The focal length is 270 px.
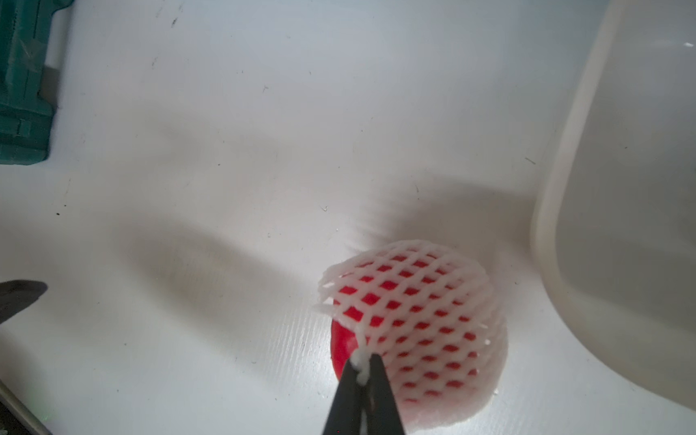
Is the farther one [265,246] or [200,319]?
[200,319]

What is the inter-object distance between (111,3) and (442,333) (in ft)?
1.345

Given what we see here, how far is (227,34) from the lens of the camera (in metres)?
0.233

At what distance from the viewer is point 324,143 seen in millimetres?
200

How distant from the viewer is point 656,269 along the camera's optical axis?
13.4cm

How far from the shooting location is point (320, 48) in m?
0.203

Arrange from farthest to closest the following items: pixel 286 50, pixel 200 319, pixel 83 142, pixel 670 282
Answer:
pixel 83 142 → pixel 200 319 → pixel 286 50 → pixel 670 282

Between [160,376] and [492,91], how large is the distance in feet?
1.106

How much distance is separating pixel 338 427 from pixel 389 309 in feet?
0.168

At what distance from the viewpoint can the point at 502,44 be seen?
0.161 meters

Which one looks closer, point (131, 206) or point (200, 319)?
point (200, 319)

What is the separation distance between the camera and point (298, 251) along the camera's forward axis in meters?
0.204

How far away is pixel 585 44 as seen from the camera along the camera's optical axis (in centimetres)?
14.4

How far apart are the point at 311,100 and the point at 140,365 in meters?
0.270

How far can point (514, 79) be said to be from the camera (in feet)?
0.519

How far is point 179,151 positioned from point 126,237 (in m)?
0.097

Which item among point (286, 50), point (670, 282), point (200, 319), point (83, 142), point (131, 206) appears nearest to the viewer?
point (670, 282)

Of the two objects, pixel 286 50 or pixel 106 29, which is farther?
pixel 106 29

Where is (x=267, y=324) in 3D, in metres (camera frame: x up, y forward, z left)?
(-0.077, 0.212, 0.061)

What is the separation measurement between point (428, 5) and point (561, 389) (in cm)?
23.0

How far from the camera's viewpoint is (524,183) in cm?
15.4

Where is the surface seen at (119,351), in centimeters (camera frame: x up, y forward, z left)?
(-11.9, 26.6, 21.5)

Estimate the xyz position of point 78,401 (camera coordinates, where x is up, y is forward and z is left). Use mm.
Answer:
(-173, 285, 271)
